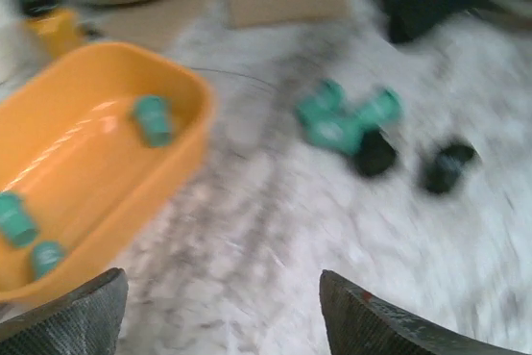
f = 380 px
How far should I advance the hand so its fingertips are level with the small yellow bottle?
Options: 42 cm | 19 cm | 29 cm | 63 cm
29 cm
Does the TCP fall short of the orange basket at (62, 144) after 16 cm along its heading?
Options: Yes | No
Yes
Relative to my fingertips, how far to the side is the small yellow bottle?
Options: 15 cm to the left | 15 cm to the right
15 cm to the left
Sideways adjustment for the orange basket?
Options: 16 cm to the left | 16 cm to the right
16 cm to the left
